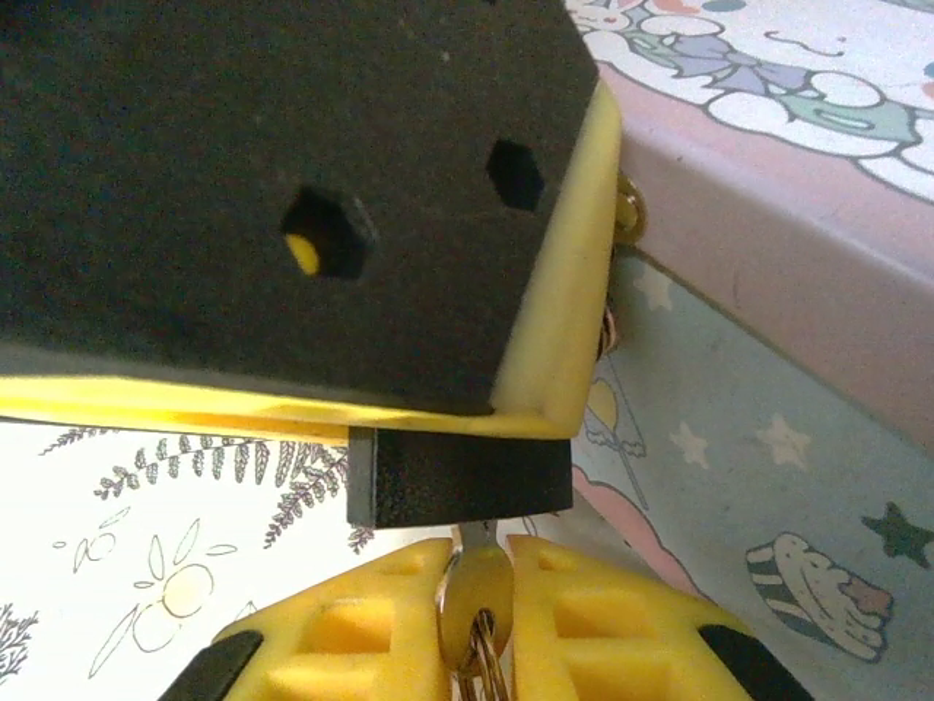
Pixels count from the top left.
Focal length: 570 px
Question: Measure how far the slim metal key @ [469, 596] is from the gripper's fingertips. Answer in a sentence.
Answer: The Euclidean distance from the gripper fingertips to the slim metal key @ [469, 596] is 2.1 cm.

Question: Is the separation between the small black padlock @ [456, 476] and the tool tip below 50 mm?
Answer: Yes.

